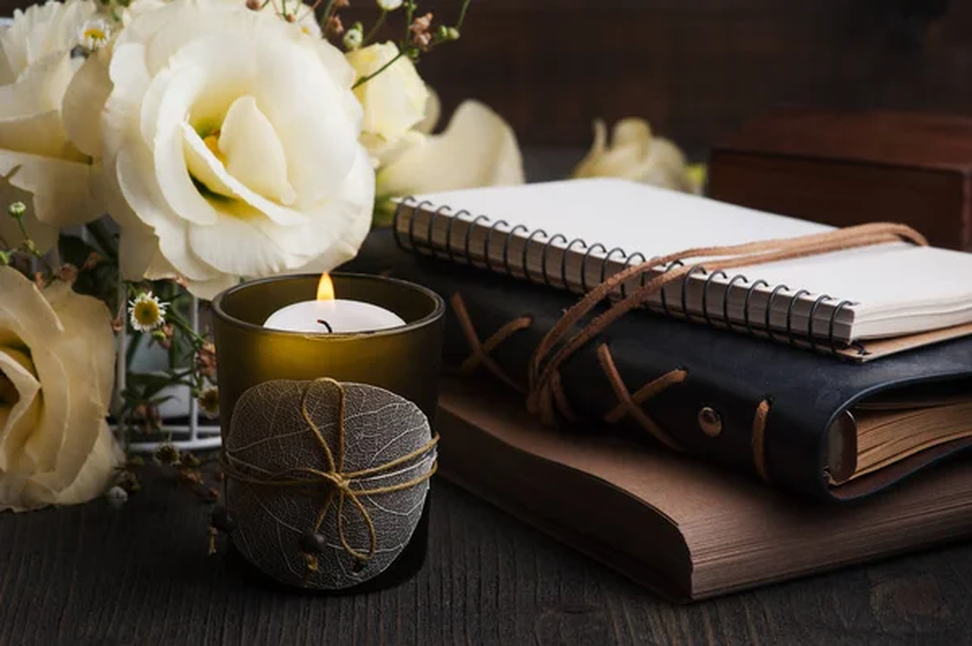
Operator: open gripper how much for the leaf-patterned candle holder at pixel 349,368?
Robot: 6.2 centimetres
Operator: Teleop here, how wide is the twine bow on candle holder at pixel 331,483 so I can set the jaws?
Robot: 5.9 centimetres
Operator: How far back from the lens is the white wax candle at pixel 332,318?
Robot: 60.1 centimetres
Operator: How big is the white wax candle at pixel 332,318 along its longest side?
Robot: 4.2 centimetres
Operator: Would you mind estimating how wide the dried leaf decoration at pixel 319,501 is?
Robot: 6.1 centimetres
